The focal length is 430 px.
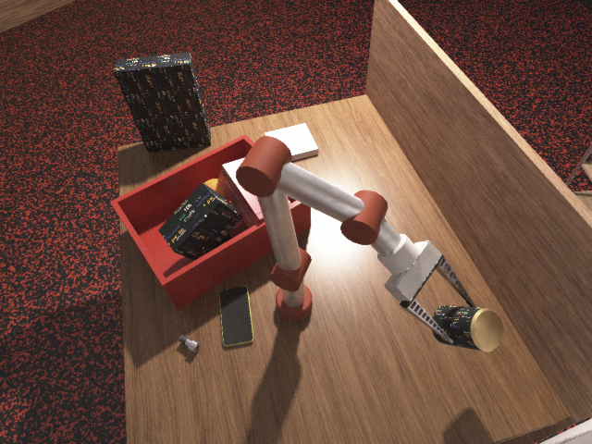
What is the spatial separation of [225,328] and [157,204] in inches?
15.87

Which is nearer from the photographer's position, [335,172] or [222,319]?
[222,319]

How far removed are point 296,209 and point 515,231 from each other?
18.94 inches

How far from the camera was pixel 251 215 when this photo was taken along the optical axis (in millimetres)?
1017

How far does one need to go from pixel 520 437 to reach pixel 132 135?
228.8cm

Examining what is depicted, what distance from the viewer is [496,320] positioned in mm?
741

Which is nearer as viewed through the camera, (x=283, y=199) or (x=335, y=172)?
(x=283, y=199)

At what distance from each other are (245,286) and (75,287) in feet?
3.862

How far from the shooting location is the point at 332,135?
1.358 m

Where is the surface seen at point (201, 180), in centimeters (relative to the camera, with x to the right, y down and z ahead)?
(-26.5, -11.5, 119.2)

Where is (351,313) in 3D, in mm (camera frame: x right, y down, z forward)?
(129, 210, 984)

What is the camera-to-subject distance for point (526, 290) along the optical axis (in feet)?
2.864

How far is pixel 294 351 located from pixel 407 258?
364mm

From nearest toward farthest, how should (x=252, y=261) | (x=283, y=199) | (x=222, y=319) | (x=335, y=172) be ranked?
(x=283, y=199) → (x=222, y=319) → (x=252, y=261) → (x=335, y=172)

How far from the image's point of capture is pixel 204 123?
4.200ft

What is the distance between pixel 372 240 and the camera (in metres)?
0.714

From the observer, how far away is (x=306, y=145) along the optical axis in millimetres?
1300

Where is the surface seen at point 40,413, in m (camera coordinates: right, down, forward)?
(-0.920, 0.691, 1.534)

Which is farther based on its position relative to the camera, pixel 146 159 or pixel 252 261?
pixel 146 159

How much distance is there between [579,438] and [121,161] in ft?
4.210

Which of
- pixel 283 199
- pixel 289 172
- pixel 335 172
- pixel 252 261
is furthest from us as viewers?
pixel 335 172

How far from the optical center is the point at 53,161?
2.342 meters

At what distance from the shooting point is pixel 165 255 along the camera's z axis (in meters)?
1.099
